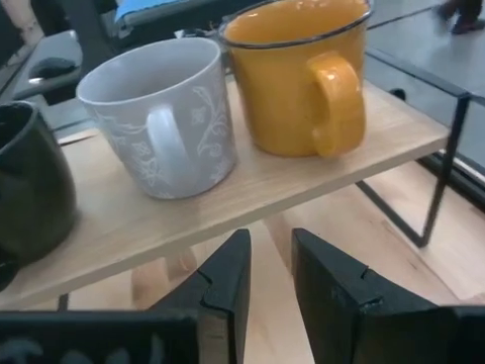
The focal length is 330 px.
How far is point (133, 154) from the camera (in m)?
0.218
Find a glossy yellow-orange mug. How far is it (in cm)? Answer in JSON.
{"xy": [292, 47], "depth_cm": 19.7}
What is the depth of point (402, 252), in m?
0.341
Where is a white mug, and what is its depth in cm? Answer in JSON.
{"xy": [175, 129], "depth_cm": 17.3}
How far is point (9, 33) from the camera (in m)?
3.801
